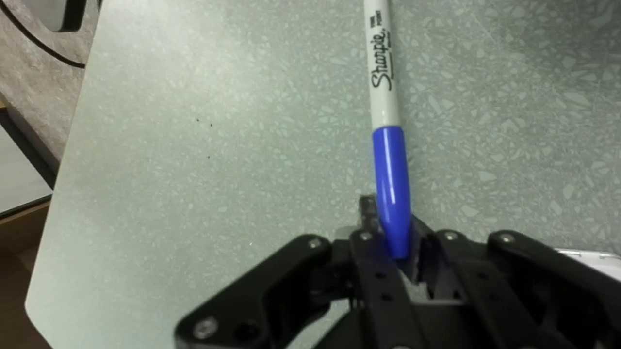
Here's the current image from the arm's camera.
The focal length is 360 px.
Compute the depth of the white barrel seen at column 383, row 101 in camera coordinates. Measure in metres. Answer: Approx. 0.162 metres.
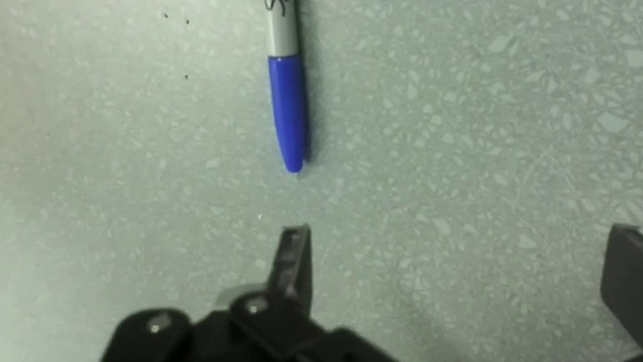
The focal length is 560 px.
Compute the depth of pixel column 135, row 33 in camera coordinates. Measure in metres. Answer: Approx. 0.266 metres.
